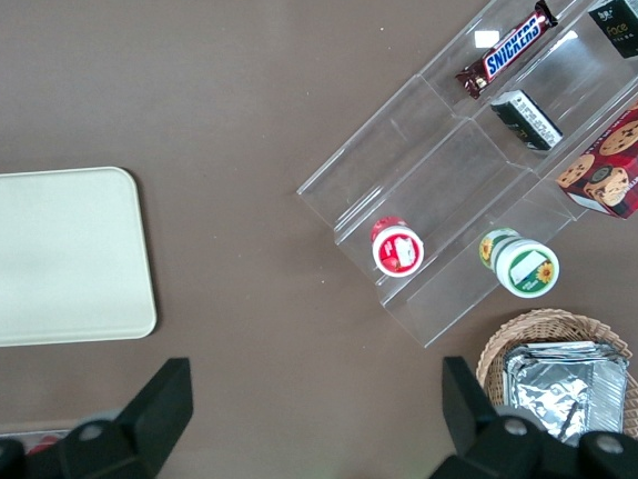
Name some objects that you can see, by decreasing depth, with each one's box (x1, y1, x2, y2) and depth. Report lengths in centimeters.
1. chocolate bar: [456, 0, 558, 99]; 50.4 cm
2. chocolate bar: [490, 90, 563, 151]; 45.6 cm
3. white red container: [371, 217, 424, 278]; 42.7 cm
4. white green container: [479, 228, 559, 298]; 38.0 cm

